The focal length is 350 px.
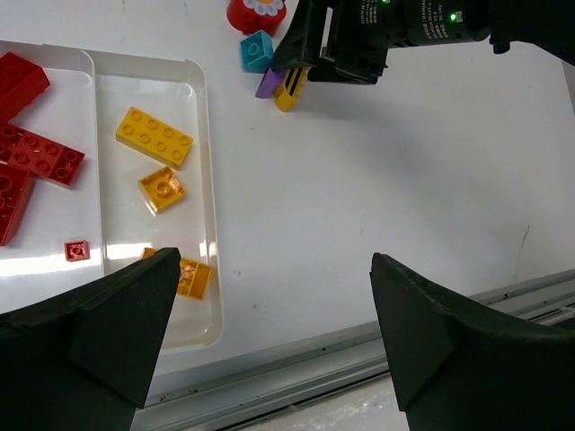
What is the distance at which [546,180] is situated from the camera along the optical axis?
607mm

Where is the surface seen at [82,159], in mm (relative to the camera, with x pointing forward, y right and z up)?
(304, -178, 52)

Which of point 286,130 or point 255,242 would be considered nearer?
point 255,242

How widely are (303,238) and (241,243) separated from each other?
73mm

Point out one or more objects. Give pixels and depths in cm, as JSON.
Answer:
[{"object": "table", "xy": [405, 180], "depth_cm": 47.7}, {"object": "tray", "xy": [207, 180], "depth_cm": 34.6}]

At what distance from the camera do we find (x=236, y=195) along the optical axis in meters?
0.379

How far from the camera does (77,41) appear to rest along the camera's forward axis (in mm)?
338

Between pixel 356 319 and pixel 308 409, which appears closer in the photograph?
pixel 308 409

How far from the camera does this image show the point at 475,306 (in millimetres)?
88

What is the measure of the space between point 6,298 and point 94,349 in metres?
0.269

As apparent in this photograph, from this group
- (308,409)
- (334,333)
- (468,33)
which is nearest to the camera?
(468,33)

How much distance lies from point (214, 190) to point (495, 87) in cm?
51.8

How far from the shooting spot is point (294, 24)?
1.123 feet

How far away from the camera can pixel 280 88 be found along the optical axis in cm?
39.4

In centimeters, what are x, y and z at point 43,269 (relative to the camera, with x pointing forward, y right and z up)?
(29.5, -20.6, -4.3)

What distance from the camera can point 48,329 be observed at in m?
0.070

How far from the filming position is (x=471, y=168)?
0.534 m

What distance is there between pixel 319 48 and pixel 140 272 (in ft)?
0.924
